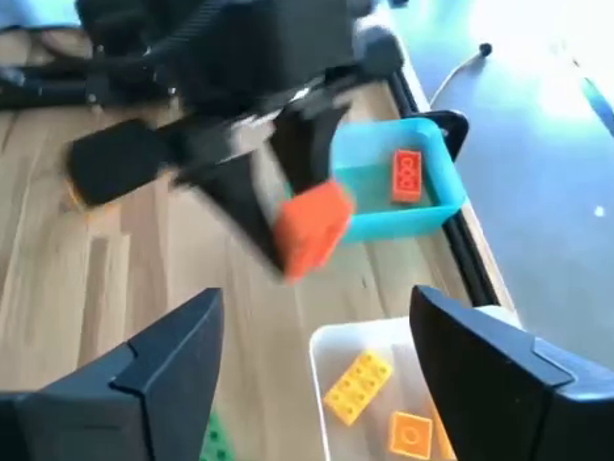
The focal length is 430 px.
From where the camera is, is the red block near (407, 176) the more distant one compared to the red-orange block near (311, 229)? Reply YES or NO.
YES.
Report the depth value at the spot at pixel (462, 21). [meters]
2.157m.
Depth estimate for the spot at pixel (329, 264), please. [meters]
0.475m.
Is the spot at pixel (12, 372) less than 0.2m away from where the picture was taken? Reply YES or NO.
NO.
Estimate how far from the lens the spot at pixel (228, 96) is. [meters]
0.184m.
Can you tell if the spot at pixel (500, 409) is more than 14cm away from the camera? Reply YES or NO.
NO.
